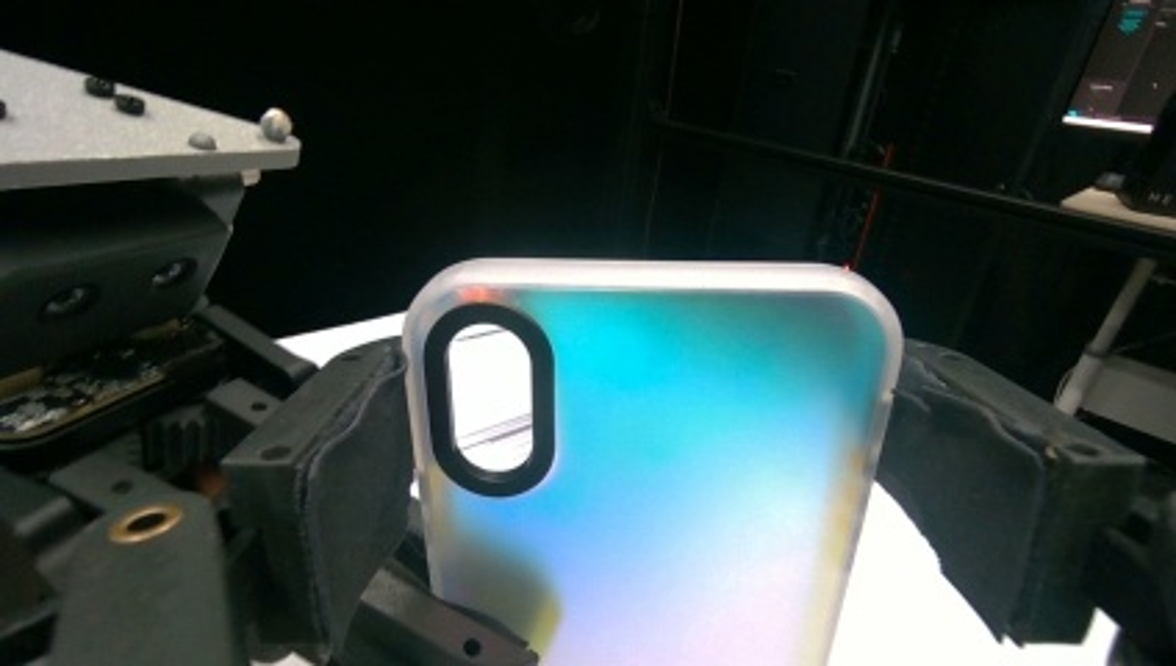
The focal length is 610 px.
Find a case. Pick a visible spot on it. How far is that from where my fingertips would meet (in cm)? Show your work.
Where the fingertips would meet: pixel (634, 367), depth ≈ 11.2 cm
Case: pixel (650, 548), depth ≈ 9.7 cm
Forward = object depth - fingertip depth = 9.7 - 11.2 = -1.5 cm
Right of the fingertips ≈ 0.1 cm
Down from the fingertips ≈ 2.8 cm
Total distance = √(forward² + right² + down²) = √((-1.5)² + 0.1² + 2.8²) = 3.2 cm
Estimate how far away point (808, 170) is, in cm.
105.8
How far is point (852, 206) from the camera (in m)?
1.88
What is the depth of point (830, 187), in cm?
163.7
